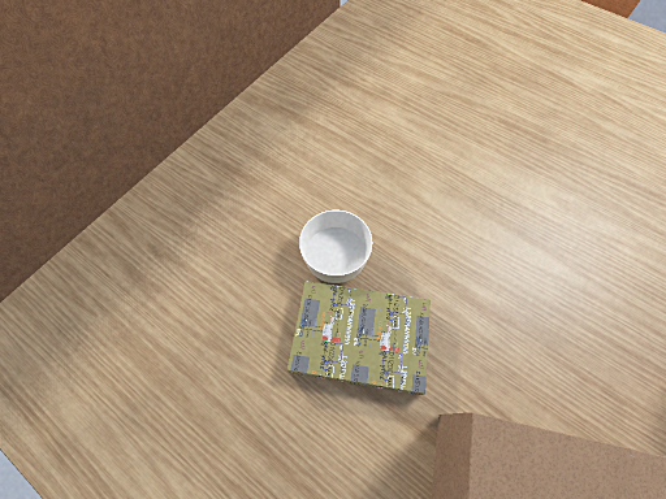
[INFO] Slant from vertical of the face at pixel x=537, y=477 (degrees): 90°
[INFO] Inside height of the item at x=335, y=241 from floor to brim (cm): 4 centimeters
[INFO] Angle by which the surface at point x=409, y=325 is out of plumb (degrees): 90°
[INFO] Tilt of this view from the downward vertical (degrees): 25°
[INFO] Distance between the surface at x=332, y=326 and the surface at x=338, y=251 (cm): 11 centimeters
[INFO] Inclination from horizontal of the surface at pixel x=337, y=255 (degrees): 0°
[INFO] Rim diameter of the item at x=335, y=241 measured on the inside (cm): 9 centimeters
